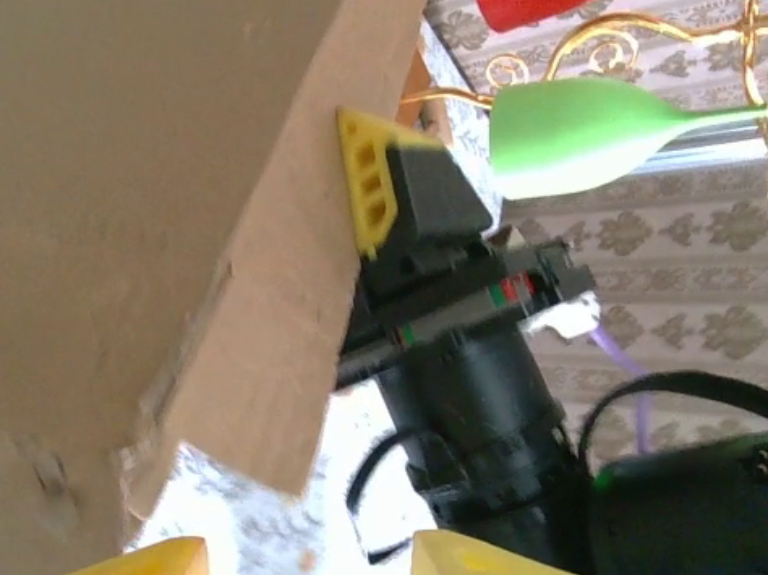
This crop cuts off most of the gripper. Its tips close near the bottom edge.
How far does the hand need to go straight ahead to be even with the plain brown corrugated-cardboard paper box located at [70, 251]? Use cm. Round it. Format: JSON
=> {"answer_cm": 10}
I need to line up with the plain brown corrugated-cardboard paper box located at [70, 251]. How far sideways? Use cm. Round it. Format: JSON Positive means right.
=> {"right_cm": -7}
